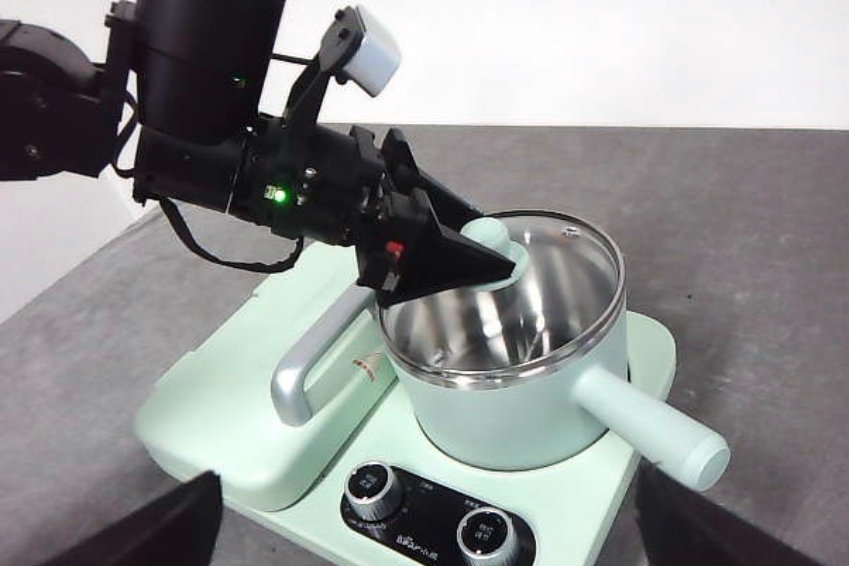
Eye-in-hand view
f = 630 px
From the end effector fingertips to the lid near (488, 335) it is 30.8 centimetres.
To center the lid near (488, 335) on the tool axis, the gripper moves 4.0 centimetres to the right and 8.1 centimetres down.
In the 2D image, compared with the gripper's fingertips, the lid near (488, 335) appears higher.
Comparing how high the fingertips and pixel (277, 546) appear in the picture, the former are higher.
